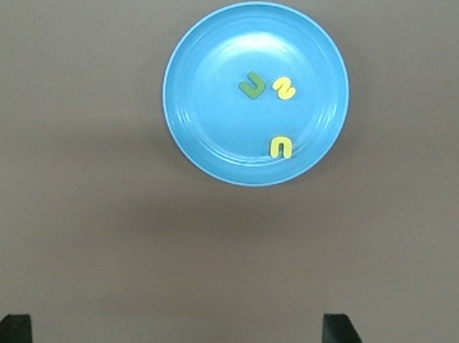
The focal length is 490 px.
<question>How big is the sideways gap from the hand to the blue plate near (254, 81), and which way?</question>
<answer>Right: 59 millimetres.</answer>
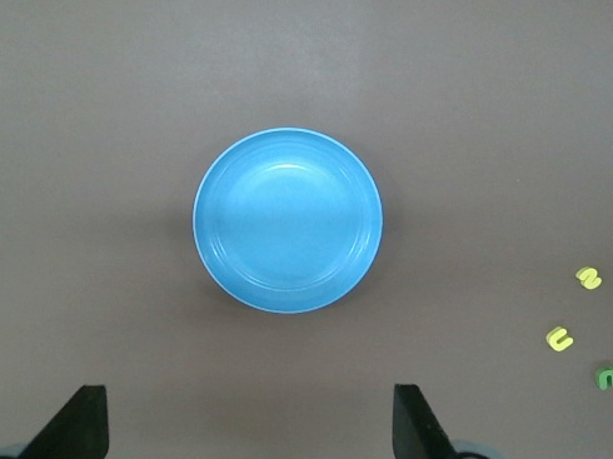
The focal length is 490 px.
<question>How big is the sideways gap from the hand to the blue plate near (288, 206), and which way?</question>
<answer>Right: 15 millimetres.</answer>
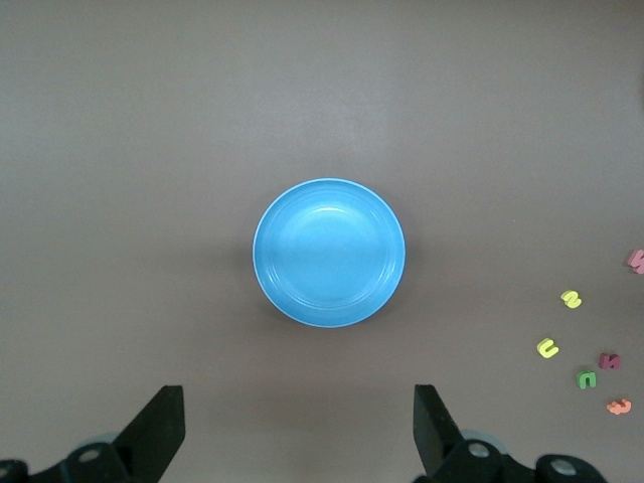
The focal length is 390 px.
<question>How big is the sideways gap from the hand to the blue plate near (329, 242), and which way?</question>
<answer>Right: 15 millimetres.</answer>
